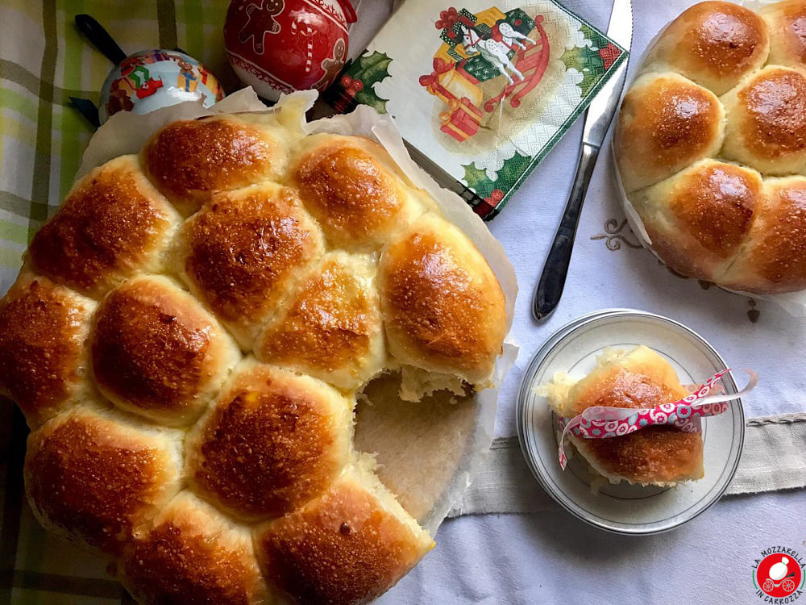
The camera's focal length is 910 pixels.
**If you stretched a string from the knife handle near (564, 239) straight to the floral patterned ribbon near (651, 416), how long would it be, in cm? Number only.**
14

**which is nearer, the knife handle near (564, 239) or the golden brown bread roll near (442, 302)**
golden brown bread roll

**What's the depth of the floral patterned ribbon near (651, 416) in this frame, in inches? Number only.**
23

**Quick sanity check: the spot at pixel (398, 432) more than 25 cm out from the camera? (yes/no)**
Yes.

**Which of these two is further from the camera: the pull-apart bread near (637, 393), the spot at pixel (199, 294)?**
pull-apart bread near (637, 393)

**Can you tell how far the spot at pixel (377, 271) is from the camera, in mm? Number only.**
521

